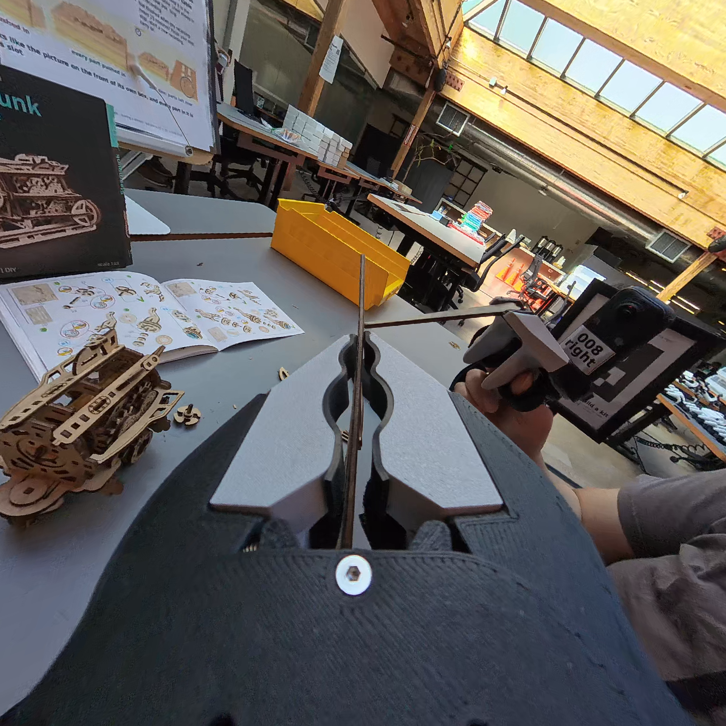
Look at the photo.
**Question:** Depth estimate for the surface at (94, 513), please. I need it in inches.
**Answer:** 8.0 in

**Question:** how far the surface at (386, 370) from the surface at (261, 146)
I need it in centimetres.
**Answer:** 283.5 cm

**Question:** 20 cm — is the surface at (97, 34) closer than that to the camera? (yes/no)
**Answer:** no

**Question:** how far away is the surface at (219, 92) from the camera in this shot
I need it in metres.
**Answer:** 2.732 m

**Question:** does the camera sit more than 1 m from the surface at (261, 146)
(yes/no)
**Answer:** yes

